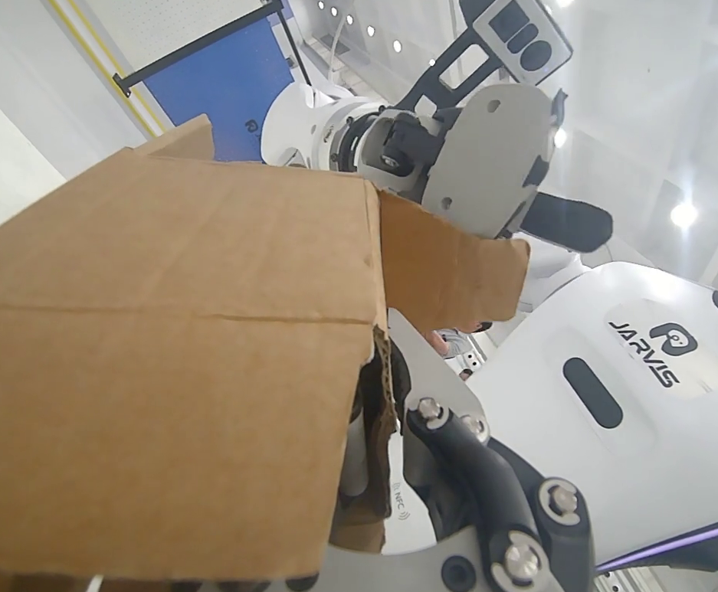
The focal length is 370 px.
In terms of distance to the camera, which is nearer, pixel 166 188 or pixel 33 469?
pixel 33 469

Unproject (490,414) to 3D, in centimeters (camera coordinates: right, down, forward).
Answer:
(13.6, 12.3, 36.4)

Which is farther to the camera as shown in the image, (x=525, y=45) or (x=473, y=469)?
(x=525, y=45)

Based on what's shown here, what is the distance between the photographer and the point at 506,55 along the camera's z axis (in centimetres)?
20.8

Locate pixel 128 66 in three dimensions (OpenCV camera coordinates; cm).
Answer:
(-147.1, -146.7, 240.3)

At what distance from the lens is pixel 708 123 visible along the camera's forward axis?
3.206 m

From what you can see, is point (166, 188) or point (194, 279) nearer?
point (194, 279)

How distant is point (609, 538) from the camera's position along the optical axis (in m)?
0.268

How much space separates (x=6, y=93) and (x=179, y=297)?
2086 mm

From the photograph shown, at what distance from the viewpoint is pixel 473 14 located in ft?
0.639

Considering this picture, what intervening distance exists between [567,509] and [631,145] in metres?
5.292

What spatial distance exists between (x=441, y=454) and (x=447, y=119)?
0.149m

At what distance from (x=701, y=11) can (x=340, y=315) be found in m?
4.844

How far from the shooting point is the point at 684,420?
0.243 meters

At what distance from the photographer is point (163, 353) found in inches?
2.68

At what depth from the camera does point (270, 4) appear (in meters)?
2.327

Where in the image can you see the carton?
(146, 372)

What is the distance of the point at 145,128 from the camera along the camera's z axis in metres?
2.609
